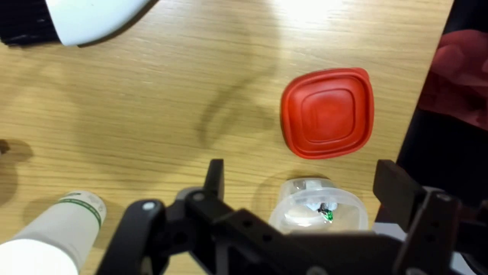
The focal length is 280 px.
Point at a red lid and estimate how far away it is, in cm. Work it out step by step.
Pixel: (328, 107)
Opposite edges: (281, 121), (373, 106)
Apparent size = √((373 - 281)² + (121 - 106)²) = 93 px
Real size ≈ 11.4 cm
Depth = focal length × real size / apparent size = 280 × 11.4 / 93 = 34.3 cm
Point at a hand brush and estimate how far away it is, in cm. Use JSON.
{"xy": [71, 22], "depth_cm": 27.9}
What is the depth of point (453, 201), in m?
0.112
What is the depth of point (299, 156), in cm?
36.5
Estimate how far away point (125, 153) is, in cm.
36.7
